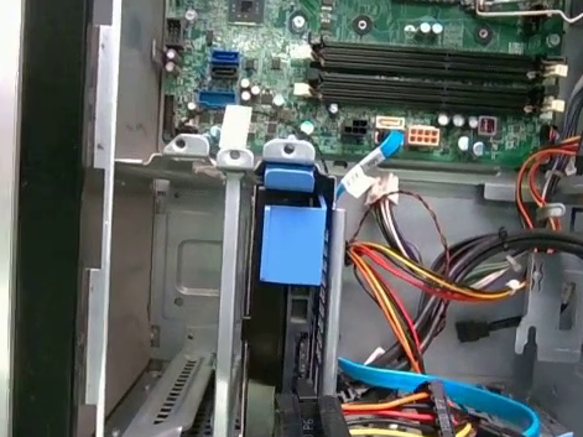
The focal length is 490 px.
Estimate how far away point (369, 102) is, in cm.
30.0
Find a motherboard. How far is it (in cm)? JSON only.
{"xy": [344, 29], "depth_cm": 30.3}
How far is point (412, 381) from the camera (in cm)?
21.7
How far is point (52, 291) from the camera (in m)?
0.151
